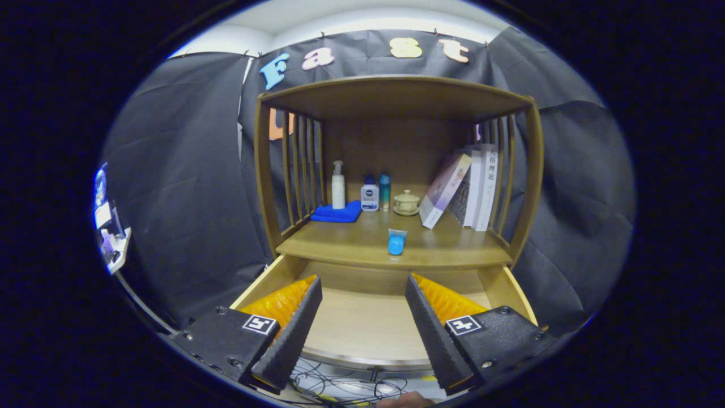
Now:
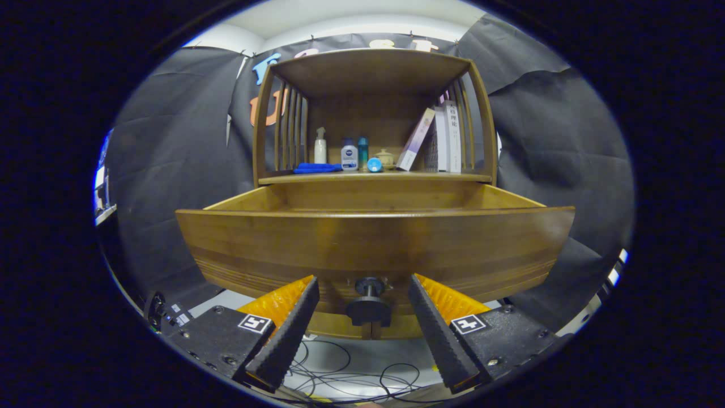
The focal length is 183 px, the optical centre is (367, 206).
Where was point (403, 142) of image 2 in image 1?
[429, 181]
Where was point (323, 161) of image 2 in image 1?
[341, 202]
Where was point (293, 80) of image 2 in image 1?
[302, 109]
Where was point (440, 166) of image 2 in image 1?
[467, 222]
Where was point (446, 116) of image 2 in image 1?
[484, 165]
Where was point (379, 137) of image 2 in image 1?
[403, 173]
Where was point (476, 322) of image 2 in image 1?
on the gripper
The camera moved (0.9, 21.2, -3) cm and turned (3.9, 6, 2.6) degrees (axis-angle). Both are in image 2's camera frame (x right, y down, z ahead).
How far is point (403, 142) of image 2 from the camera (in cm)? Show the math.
Same point in image 1: (429, 181)
Lens distortion: too large to triangulate
Depth by eye ≈ 65.5 cm
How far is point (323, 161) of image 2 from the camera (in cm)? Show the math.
Same point in image 1: (341, 202)
Lens distortion: too large to triangulate
Depth by eye ≈ 63.4 cm
